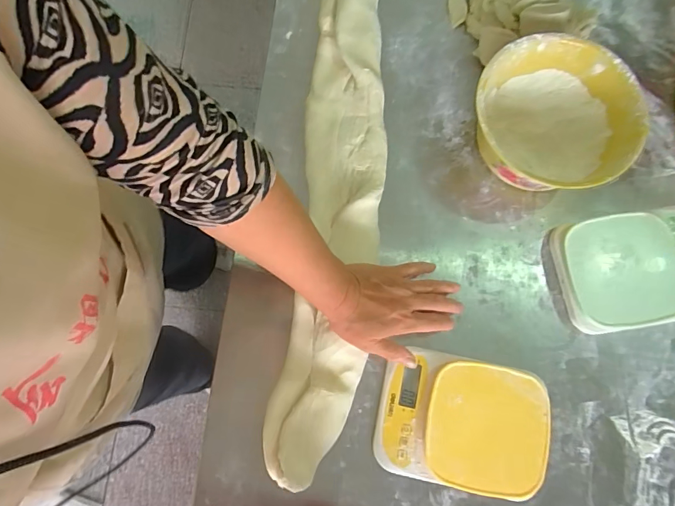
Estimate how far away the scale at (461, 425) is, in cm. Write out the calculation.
Opposite edges: (377, 407), (550, 446)
Real size: about 21.5 cm
Size in pixels = sqrt((550 - 377)^2 + (446 - 407)^2) = 177 px
Focal length: about 420 px
Depth = focal length * real size / size in pixels = 420 * 21.5 / 177 = 51.0 cm
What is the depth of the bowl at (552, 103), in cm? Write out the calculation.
Opposite edges: (476, 112), (649, 112)
Real size: about 23.3 cm
Size in pixels = 649 - 476 = 173 px
Depth = focal length * real size / size in pixels = 420 * 23.3 / 173 = 56.6 cm
